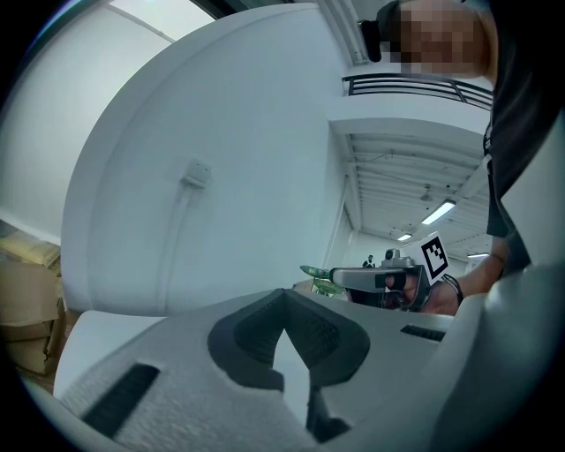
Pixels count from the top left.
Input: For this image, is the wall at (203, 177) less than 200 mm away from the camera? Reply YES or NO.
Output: NO
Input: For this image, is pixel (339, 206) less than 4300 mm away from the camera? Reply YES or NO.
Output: YES
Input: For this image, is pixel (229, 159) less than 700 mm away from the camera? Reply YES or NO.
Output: YES
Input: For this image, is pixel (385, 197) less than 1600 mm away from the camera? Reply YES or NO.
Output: NO
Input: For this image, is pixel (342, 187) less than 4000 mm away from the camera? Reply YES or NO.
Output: YES
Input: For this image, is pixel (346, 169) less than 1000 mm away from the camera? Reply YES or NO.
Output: NO
